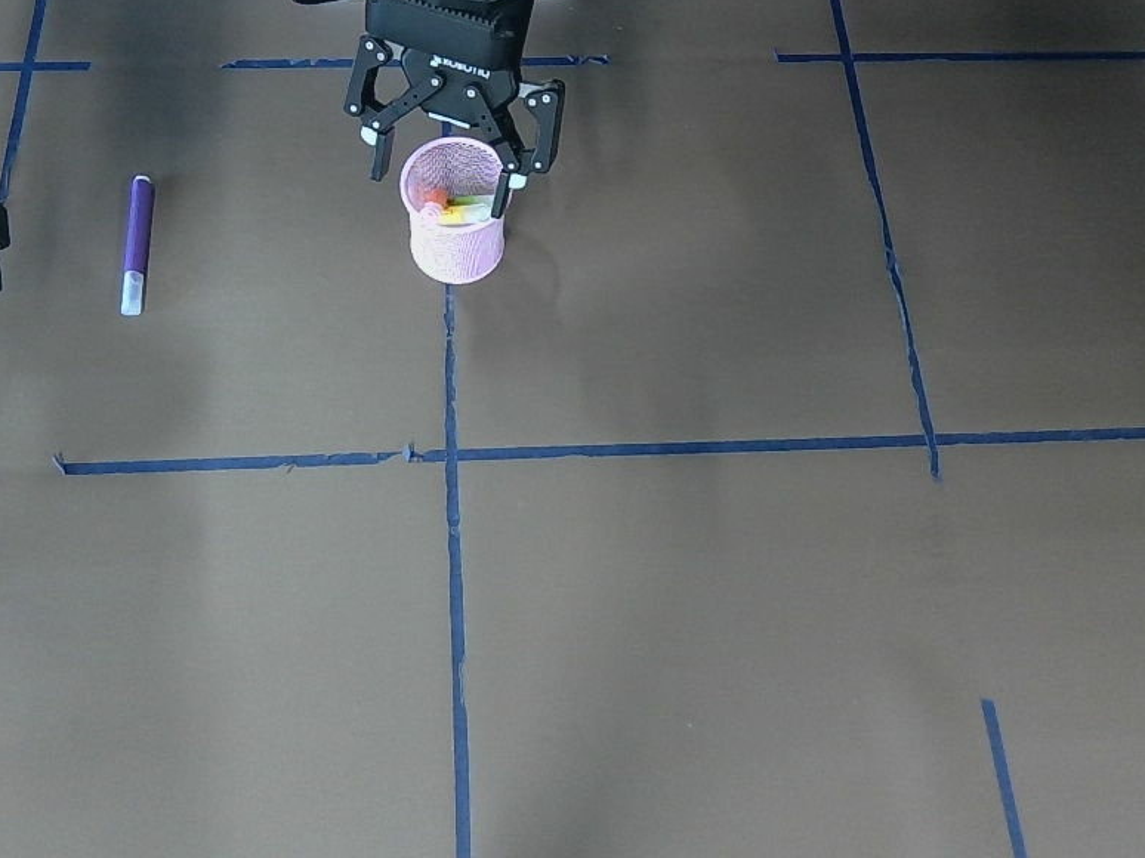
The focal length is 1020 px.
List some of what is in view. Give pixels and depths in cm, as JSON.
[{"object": "purple highlighter pen", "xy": [138, 258], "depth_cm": 88.2}]
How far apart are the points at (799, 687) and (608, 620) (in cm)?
15.2
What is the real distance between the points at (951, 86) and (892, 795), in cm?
65.7
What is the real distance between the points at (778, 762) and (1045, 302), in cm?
47.5
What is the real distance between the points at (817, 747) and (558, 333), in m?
0.382
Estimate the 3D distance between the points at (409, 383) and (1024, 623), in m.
0.527
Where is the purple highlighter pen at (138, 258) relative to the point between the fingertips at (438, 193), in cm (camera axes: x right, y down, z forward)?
-27.0, 3.8, 13.6
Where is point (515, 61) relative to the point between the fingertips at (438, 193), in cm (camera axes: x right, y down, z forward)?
5.7, -7.7, -7.3
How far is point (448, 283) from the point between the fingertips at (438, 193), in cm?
16.0
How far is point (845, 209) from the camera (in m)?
0.956
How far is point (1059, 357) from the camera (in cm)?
89.2
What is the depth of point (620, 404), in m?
0.858
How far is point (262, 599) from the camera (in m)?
0.785
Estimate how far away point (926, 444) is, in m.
0.852
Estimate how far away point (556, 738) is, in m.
0.750
